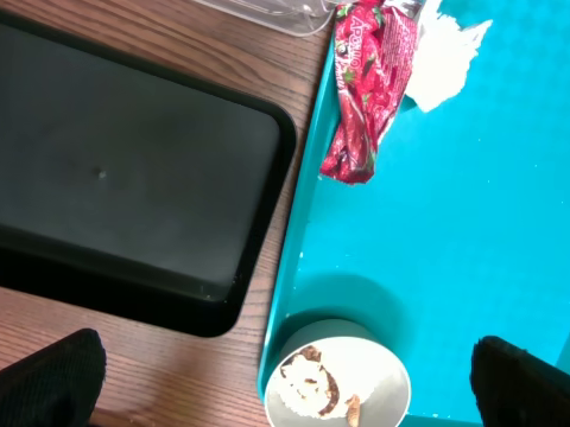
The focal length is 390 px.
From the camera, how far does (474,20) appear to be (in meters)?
0.28

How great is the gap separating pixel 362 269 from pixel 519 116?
6.93 inches

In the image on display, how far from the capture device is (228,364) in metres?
0.36

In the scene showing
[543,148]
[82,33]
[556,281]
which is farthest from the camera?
[556,281]

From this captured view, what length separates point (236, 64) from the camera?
0.28 meters

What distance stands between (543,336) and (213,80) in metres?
0.38

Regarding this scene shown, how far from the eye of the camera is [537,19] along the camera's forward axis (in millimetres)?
282

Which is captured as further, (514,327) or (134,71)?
(514,327)

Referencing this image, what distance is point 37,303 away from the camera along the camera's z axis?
331 mm

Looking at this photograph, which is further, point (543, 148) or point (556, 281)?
point (556, 281)

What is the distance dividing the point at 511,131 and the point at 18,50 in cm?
37.5

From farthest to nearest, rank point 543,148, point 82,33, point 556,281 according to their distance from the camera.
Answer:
1. point 556,281
2. point 543,148
3. point 82,33

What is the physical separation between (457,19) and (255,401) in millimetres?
371

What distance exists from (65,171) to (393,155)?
0.26 metres

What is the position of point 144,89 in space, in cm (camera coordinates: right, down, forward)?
(-10.3, -9.1, 28.4)

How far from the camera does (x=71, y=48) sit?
274 mm

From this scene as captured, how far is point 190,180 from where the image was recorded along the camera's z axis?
0.30m

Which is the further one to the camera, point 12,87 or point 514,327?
point 514,327

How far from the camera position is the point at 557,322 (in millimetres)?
360

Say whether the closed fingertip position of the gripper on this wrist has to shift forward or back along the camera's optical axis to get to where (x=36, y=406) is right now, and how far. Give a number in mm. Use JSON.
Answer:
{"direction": "back", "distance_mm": 24}

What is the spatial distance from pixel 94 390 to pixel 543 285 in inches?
15.01

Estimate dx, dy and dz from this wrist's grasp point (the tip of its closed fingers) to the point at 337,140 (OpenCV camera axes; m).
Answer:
(0.040, -0.090, 0.199)

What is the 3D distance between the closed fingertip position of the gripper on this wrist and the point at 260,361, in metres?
0.28

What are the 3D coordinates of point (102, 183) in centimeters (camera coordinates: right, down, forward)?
(-14.3, -2.4, 30.3)

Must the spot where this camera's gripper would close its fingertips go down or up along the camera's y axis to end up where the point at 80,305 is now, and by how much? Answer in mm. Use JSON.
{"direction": "down", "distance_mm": 37}

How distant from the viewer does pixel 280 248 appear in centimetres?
32.6

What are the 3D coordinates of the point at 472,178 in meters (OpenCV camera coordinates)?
(0.154, -0.029, 0.315)
